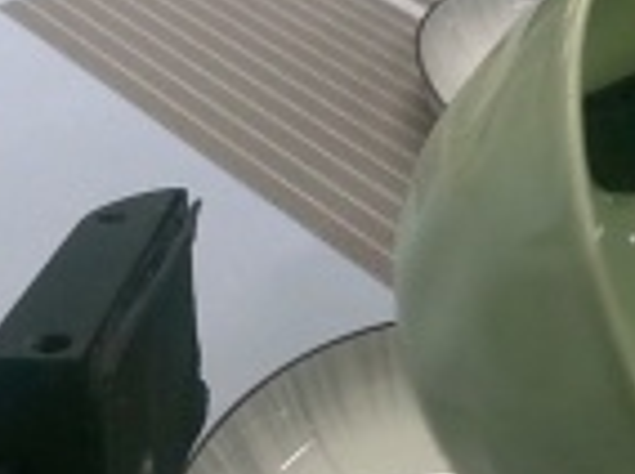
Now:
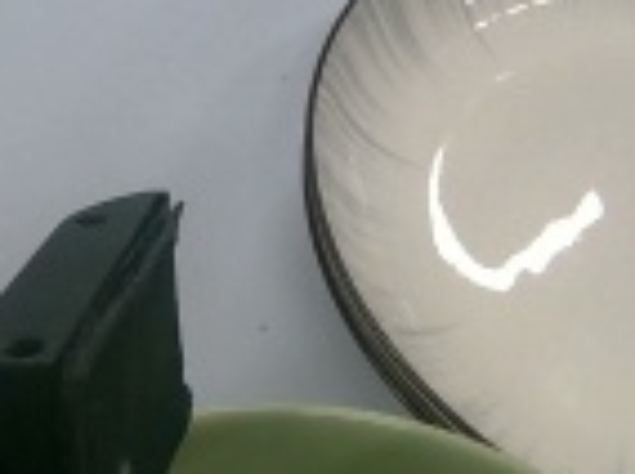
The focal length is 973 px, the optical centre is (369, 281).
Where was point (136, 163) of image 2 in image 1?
out of view
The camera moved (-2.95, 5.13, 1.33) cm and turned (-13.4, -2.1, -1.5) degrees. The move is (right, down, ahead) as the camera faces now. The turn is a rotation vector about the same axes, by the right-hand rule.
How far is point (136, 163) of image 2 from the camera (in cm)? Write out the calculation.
Same point in image 1: out of view, so can't triangulate
Depth ≈ 24.7 cm
